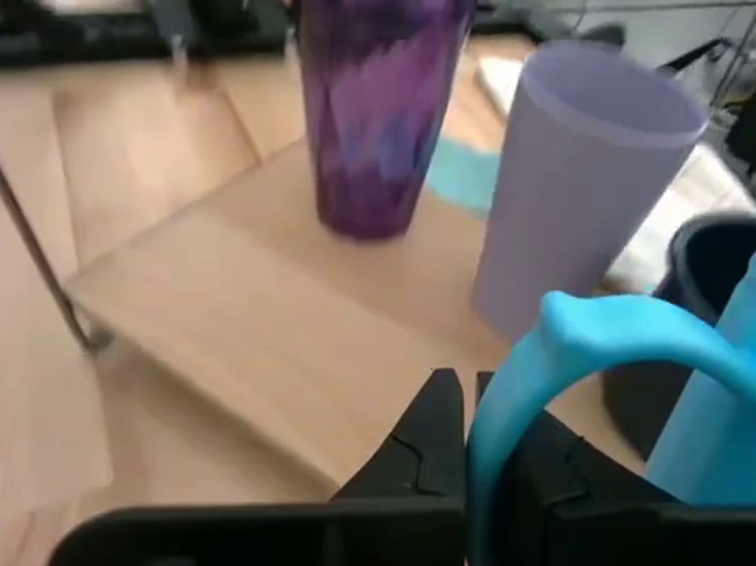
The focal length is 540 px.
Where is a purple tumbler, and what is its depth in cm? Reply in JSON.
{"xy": [600, 174], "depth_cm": 20.3}
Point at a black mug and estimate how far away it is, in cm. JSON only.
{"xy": [713, 246], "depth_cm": 25.1}
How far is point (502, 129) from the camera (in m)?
0.52
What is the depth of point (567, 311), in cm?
7.6
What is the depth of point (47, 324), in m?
0.30
